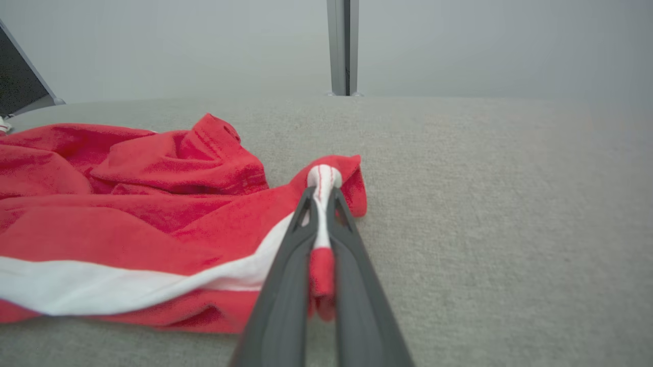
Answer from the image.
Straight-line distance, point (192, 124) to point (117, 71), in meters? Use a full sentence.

Between point (192, 124) and point (117, 71), the distance is 0.665 m.

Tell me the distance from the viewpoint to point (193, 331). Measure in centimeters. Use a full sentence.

The distance between the lens and point (193, 331) is 12.1 cm.

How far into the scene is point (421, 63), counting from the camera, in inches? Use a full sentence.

Point (421, 63) sits 21.6 in from the camera.

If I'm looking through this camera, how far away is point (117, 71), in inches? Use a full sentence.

Point (117, 71) lies at roughly 27.6 in from the camera.

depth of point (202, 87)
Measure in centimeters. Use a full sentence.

The distance from the camera to point (202, 87) is 68.8 cm.

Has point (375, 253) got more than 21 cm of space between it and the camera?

no

